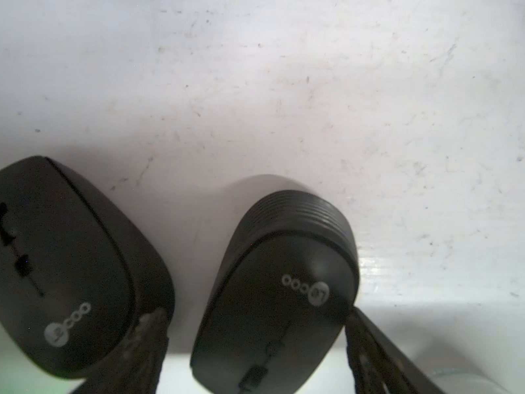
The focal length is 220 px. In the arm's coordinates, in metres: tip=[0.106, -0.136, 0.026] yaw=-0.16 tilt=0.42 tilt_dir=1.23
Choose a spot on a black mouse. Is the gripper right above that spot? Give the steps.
Black mouse: pixel (284, 292)
Where the gripper would land: (253, 317)
Error right in the picture ≈ 0.011 m
Error up in the picture ≈ 0.015 m
Picture right, in the arm's axes = (cos(yaw), sin(yaw)) = (cos(-0.16), sin(-0.16)) = (0.987, -0.159)
Picture up, in the arm's axes = (-sin(yaw), cos(yaw)) = (0.159, 0.987)
Move = error right * picture right + error up * picture up = 0.011 * (0.987, -0.159) + 0.015 * (0.159, 0.987) = (0.013, 0.013) m
Target = tip + move = (0.106, -0.136) + (0.013, 0.013) = (0.119, -0.123) m
Distance to move = sqrt(0.013^2 + 0.013^2) = 0.018 m
Lined up (within 0.02 m)? 0.018 < 0.02, so yes
